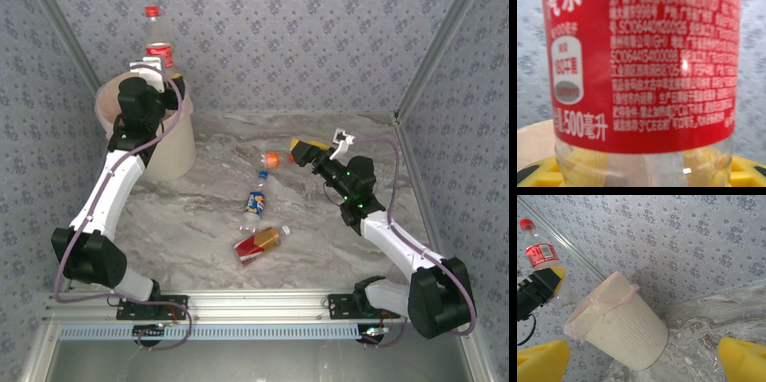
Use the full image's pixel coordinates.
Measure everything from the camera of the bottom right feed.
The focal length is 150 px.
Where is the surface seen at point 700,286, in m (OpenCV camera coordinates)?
(0.229, -0.011, 0.596)

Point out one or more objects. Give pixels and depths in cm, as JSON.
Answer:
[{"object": "bin", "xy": [622, 327], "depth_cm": 46.2}]

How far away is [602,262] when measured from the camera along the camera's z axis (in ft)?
2.65

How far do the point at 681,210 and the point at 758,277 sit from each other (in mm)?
311

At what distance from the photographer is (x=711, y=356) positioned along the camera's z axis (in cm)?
38.9

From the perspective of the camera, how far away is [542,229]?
76.8 centimetres

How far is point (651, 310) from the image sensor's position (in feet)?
1.87

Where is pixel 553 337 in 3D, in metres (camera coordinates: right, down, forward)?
(-0.397, 0.218, 0.674)

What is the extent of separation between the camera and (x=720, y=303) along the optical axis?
501 mm

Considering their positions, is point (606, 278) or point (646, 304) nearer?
point (646, 304)

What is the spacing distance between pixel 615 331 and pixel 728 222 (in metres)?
0.44

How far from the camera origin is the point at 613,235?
63.1cm

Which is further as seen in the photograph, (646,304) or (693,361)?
(646,304)

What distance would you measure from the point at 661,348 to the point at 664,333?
58 millimetres

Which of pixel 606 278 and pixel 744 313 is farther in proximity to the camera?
pixel 606 278

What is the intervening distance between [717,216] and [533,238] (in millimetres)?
477

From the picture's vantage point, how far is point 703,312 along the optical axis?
53.0 cm

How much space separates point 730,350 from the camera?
82 millimetres
